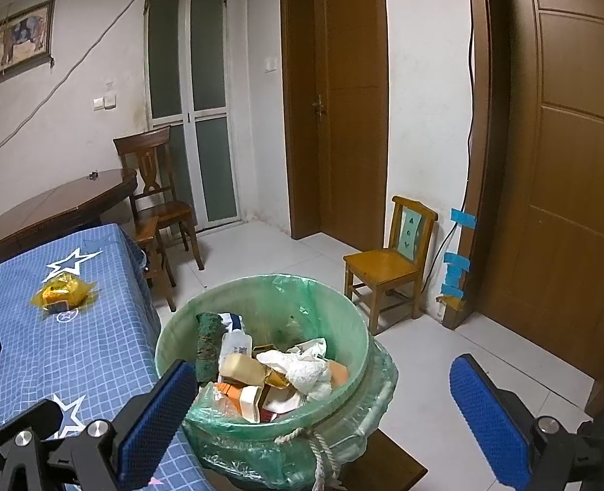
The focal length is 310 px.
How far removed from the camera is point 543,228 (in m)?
0.95

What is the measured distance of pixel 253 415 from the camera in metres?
0.30

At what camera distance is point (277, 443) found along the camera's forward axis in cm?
20.2

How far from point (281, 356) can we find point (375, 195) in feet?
5.10

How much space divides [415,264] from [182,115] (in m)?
2.02

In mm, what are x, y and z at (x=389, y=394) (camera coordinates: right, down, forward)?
(79, 136, 253)

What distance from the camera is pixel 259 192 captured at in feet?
8.54

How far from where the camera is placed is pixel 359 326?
314 millimetres

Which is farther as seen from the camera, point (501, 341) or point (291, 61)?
point (291, 61)

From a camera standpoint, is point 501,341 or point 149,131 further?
point 149,131

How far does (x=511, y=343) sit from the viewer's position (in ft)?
3.61

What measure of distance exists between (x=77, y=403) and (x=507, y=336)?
4.968 feet

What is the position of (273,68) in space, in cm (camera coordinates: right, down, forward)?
(-21.8, -124.6, 191.7)

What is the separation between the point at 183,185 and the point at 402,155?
178.8cm

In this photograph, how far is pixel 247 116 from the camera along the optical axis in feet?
7.78

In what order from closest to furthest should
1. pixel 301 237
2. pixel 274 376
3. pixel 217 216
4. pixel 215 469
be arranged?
1. pixel 215 469
2. pixel 274 376
3. pixel 301 237
4. pixel 217 216

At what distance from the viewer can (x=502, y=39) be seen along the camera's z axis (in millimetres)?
781
